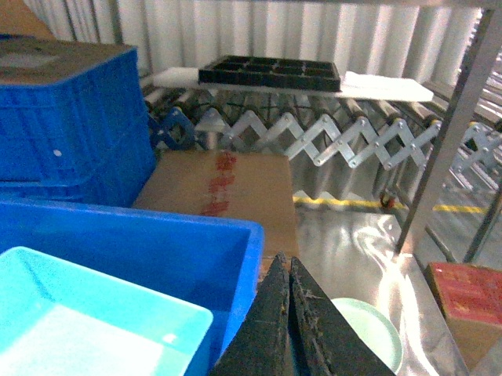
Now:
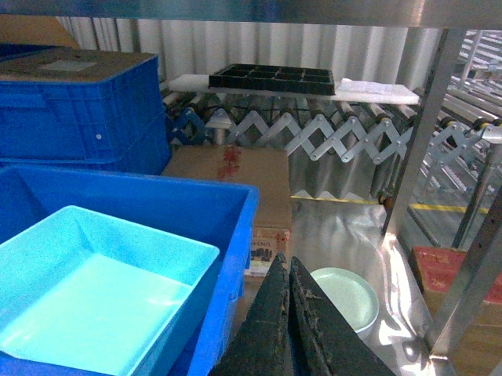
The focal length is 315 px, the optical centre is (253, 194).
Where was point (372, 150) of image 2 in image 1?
[382, 155]
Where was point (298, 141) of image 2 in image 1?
[300, 145]
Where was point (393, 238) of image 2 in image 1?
[409, 256]
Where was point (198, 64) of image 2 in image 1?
[186, 55]
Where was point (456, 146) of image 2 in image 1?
[476, 149]
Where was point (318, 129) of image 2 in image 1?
[323, 131]
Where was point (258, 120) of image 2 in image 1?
[255, 121]
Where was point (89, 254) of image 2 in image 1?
[48, 303]
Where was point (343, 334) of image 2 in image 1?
on the gripper
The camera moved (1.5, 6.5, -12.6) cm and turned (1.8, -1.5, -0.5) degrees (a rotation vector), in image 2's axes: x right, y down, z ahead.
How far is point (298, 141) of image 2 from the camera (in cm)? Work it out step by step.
In image 1: (300, 145)
Lens distortion: small
With the camera's turn undone = (300, 145) rotated by (-1.8, 1.5, 0.5) degrees = (309, 155)
Shift in y = 155 − 141 = 14 px
Pixels from centre = 155 − 194 = -39 px
Depth = (focal length × move down − pixels from centre × move ahead) ÷ shift = (315 × 6.5 − (-39) × (-12.6)) ÷ 14 = (2047.5 − 491.4) ÷ 14 = 1556.1 ÷ 14 = 111.1 cm
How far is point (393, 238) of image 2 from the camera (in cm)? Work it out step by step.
In image 1: (409, 256)
Lens distortion: small
With the camera's turn undone = (409, 256) rotated by (-1.8, 1.5, 0.5) degrees = (420, 269)
Shift in y = 269 − 238 = 31 px
Pixels from centre = 269 − 194 = 75 px
Depth = (focal length × move down − pixels from centre × move ahead) ÷ shift = (315 × 6.5 − 75 × (-12.6)) ÷ 31 = (2047.5 − (-945)) ÷ 31 = 2992.5 ÷ 31 = 96.5 cm
